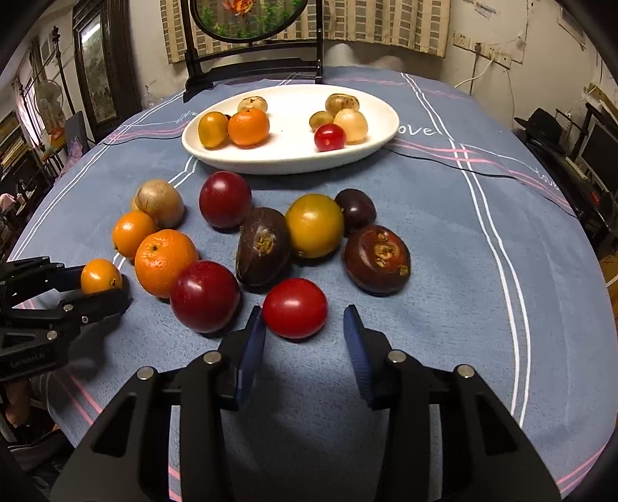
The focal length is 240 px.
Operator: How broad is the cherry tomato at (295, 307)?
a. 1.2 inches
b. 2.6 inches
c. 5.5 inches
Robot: a.
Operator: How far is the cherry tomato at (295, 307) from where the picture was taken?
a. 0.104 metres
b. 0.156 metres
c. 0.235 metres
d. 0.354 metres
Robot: a.
